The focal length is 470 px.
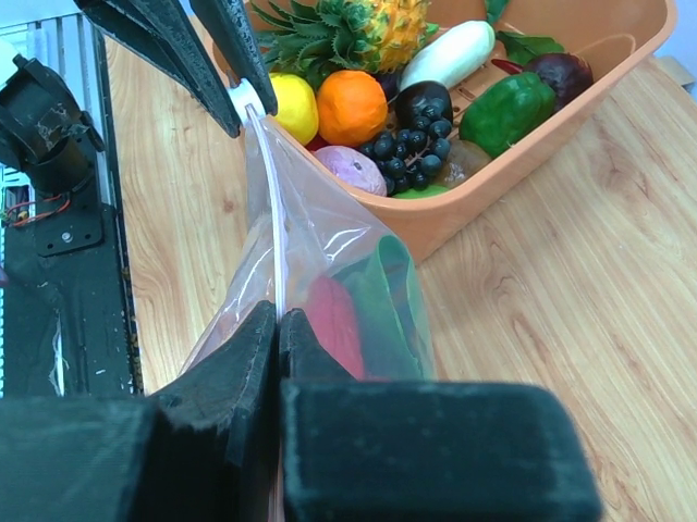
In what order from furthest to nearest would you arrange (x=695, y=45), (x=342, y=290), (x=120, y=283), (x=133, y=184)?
1. (x=695, y=45)
2. (x=133, y=184)
3. (x=120, y=283)
4. (x=342, y=290)

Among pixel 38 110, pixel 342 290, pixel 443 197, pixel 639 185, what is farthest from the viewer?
pixel 639 185

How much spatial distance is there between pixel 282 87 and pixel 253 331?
0.338m

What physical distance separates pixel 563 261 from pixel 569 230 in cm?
4.1

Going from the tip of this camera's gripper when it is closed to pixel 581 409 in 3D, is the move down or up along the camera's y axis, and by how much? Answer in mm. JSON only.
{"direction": "down", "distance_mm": 115}

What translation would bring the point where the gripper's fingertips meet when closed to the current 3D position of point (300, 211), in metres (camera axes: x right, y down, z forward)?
(0.003, -0.036, 0.028)

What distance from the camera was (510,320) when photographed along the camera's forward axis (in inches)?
18.52

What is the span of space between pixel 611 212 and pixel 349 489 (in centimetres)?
58.4

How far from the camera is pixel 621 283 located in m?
0.497

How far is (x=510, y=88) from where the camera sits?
46.9cm

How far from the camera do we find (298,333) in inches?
4.52

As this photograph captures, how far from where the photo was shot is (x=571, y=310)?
0.479 metres

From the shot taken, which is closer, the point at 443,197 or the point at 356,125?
the point at 443,197

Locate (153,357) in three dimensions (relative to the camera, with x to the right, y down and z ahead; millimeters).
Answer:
(-186, 92, 428)

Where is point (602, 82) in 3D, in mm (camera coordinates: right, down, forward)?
(198, -141, 386)

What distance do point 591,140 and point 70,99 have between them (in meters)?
0.576

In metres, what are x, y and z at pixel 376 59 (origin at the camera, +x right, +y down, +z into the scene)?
(0.025, -0.190, 0.443)

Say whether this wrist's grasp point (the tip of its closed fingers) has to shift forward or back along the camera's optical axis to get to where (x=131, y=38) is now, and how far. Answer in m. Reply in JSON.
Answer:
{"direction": "forward", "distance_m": 0.025}

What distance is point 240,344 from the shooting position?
105 millimetres

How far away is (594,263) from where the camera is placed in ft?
1.656

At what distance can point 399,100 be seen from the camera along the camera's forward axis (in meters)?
0.502

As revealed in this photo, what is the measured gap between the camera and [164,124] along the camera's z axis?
1.839ft

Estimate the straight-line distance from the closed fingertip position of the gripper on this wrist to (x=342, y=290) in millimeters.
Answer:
47

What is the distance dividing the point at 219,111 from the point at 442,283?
36.0 cm

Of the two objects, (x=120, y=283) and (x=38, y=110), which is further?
(x=120, y=283)

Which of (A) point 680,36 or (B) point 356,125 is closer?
(B) point 356,125

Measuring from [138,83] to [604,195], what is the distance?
0.586m
